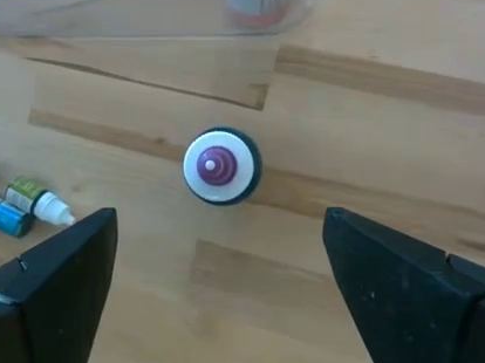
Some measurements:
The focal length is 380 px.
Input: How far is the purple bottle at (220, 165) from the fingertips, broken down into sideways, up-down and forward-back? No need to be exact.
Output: 0 cm left, 1 cm up, 4 cm forward
